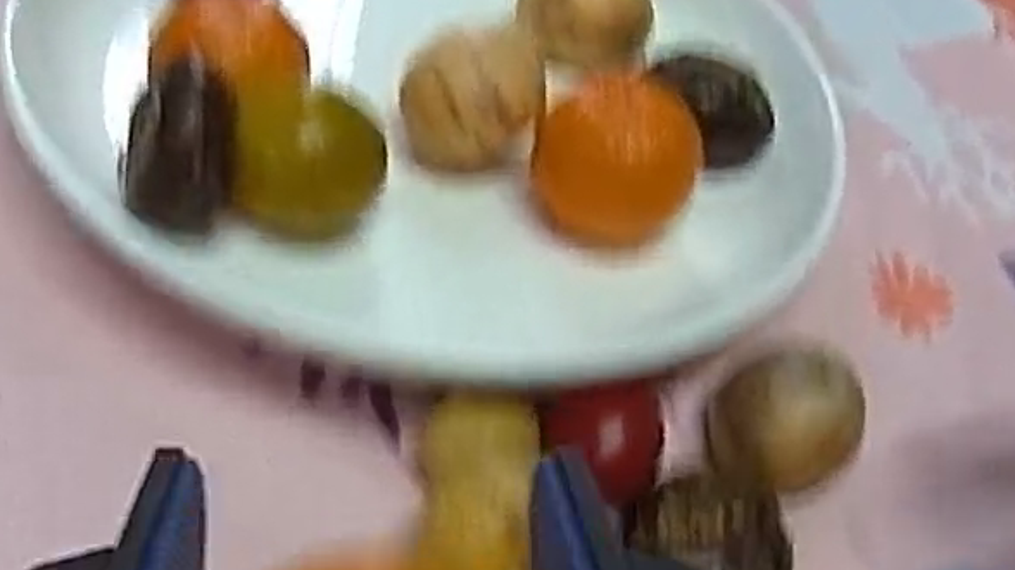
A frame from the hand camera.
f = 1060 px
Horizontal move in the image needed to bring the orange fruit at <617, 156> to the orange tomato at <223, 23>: left.
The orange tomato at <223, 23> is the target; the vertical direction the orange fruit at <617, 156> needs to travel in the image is up.
